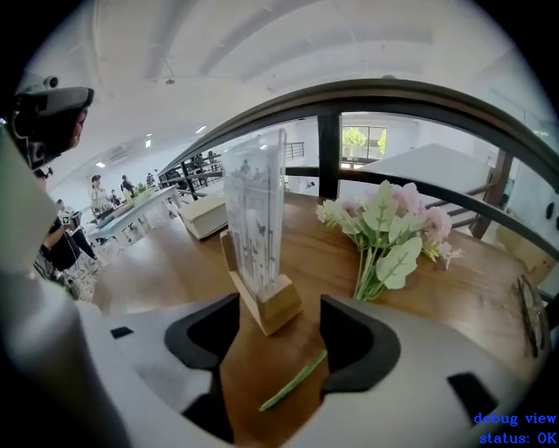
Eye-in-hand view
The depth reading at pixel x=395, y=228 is 12cm.
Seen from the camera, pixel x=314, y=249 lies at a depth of 18cm.
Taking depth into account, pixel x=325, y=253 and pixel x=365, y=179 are 26cm apart.
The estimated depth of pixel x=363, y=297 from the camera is 11cm.
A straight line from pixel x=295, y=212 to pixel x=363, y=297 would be 21cm long.
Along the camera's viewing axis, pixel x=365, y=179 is 29cm out.
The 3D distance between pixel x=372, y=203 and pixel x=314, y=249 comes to 10cm.
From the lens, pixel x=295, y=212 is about 28cm away.
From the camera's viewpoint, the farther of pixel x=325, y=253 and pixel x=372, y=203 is pixel x=325, y=253.
